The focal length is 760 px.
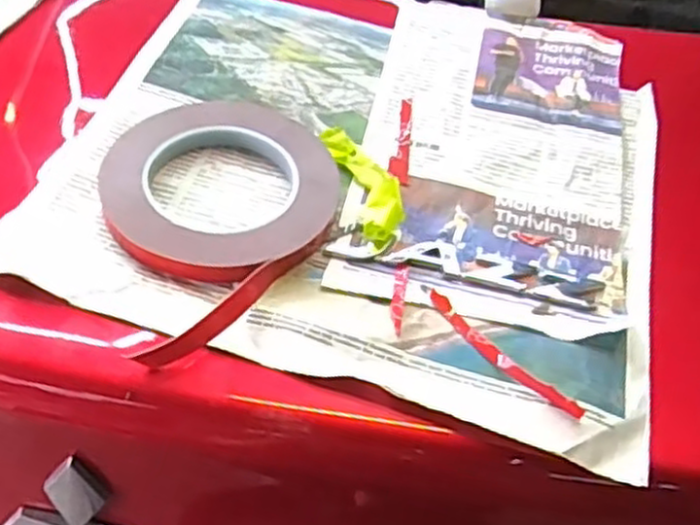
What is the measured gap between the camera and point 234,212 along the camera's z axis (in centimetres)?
40.1

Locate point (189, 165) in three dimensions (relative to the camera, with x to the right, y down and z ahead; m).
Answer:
(-0.090, -0.054, 0.417)

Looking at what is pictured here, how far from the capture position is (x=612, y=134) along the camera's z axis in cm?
47.7

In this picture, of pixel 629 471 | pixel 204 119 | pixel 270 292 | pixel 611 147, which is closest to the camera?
pixel 629 471

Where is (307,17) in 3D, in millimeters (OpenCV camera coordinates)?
(-29, -167, 515)

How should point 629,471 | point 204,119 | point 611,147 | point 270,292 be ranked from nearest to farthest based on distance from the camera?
point 629,471, point 270,292, point 204,119, point 611,147

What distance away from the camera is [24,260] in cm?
34.9

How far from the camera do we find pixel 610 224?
431mm

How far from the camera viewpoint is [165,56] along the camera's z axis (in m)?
0.472

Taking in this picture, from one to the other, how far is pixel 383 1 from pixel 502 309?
0.890 feet

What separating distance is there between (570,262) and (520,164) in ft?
0.241

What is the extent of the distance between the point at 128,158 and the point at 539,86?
26.6cm

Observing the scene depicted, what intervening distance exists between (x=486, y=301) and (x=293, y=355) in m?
0.103

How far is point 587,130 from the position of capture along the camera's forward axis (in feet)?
1.564

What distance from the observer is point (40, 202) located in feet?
1.254

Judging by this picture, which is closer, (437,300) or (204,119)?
(437,300)

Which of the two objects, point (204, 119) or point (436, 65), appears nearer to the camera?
point (204, 119)

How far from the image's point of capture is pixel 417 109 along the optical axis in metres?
0.470

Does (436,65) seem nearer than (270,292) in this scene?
No

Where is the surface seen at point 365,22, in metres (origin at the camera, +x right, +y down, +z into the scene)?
(0.010, -0.164, 0.516)

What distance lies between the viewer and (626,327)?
1.234 ft

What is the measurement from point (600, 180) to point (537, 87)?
0.272 feet

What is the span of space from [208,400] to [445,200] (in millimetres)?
180
